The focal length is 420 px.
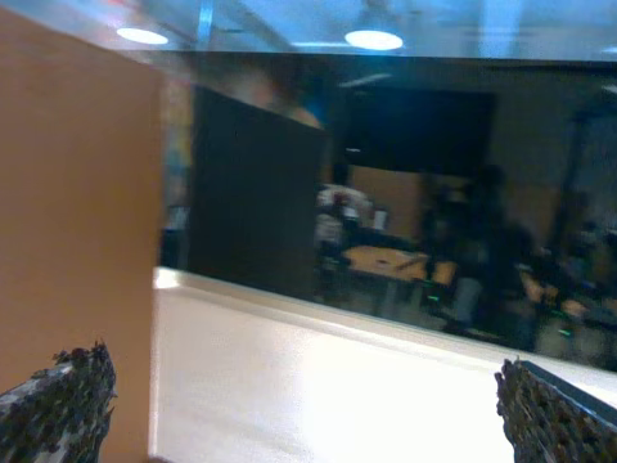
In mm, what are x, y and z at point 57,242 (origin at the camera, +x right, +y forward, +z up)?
(-355, 592, -15)

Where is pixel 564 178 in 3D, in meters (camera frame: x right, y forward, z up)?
(1.907, 3.051, 0.397)

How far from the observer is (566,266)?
9.817ft

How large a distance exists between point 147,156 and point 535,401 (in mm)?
746

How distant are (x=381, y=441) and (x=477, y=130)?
121.34 inches

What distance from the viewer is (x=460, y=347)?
64.5 cm

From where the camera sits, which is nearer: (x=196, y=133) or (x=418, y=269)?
(x=196, y=133)

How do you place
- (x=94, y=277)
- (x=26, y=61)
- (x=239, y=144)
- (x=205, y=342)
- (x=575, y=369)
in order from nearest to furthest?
(x=26, y=61)
(x=575, y=369)
(x=94, y=277)
(x=205, y=342)
(x=239, y=144)

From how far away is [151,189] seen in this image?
29.57 inches

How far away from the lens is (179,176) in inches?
32.40

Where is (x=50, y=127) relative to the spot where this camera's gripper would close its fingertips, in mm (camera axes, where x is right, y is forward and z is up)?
(-345, 464, 172)

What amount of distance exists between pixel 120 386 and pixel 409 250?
2901 mm

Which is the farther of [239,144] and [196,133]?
[239,144]

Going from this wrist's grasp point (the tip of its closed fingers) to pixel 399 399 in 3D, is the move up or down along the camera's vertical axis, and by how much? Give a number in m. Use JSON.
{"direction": "down", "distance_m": 0.237}

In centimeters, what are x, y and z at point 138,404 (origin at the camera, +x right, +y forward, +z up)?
(-32.8, 80.5, -33.4)

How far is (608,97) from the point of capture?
296.3 cm

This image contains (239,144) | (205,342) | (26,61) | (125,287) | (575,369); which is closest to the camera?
(26,61)

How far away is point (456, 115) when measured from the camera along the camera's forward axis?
130.95 inches

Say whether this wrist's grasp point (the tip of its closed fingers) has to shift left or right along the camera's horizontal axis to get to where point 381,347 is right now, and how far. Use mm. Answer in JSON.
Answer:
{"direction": "right", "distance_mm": 118}

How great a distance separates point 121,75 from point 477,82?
3219mm

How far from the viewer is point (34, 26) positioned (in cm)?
51.9

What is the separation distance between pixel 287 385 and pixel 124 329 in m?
0.306

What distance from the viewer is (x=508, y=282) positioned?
10.309 feet

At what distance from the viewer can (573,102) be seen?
9.972ft

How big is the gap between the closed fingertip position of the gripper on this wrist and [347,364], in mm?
634

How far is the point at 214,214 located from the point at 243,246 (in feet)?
0.340

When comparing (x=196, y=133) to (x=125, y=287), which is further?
(x=196, y=133)
